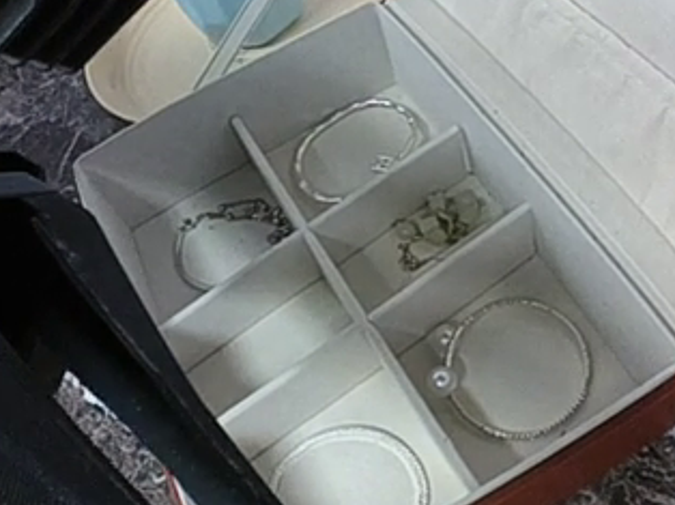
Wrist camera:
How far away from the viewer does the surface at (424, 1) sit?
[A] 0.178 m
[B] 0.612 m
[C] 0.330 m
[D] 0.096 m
[C] 0.330 m
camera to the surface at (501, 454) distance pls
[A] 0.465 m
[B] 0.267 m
[B] 0.267 m
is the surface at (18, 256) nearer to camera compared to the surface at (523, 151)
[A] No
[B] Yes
[B] Yes
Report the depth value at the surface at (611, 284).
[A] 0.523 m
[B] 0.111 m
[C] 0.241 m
[C] 0.241 m
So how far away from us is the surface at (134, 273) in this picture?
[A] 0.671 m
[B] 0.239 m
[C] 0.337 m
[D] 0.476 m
[C] 0.337 m
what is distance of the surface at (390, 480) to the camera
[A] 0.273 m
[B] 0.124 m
[A] 0.273 m
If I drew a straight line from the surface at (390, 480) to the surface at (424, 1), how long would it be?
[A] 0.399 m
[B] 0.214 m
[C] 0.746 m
[B] 0.214 m
